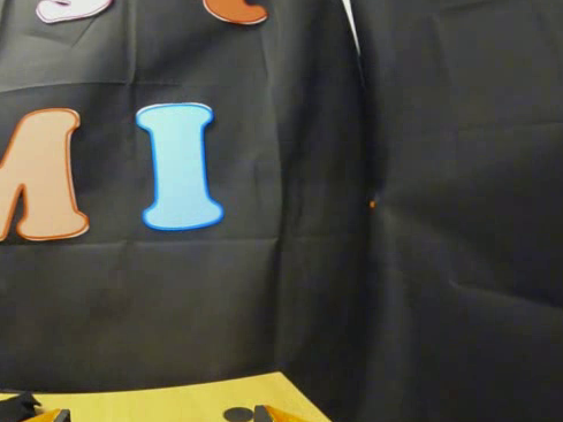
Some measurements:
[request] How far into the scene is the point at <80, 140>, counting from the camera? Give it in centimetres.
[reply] about 71.7 centimetres
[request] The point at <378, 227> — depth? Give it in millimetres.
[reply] about 1001 millimetres
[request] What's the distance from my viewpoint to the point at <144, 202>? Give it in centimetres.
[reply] about 74.9 centimetres
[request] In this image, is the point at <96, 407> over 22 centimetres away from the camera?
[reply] yes
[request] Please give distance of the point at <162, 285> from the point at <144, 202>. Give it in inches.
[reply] about 7.9 inches
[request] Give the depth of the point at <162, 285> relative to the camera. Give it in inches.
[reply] about 29.0 inches
